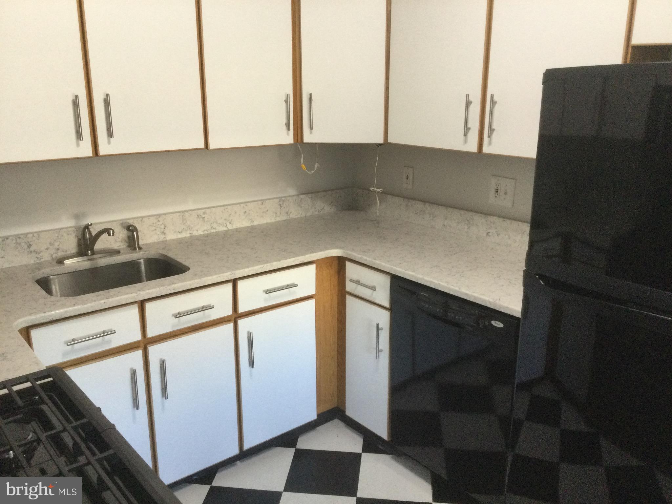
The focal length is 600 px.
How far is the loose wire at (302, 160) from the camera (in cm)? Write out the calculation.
Opposite edges: (316, 144), (315, 171)
Real span ≈ 13.1 cm
Span in the image = √((316 - 315)² + (171 - 144)²) = 27 px
Distance from the camera = focal length × real span / span in the image = 600 × 13.1 / 27 = 291.1 cm
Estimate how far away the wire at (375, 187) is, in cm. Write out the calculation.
Opposite edges: (376, 145), (377, 215)
Real span ≈ 33.8 cm
Span in the image = √((377 - 376)² + (215 - 145)²) = 70 px
Distance from the camera = focal length × real span / span in the image = 600 × 33.8 / 70 = 289.7 cm
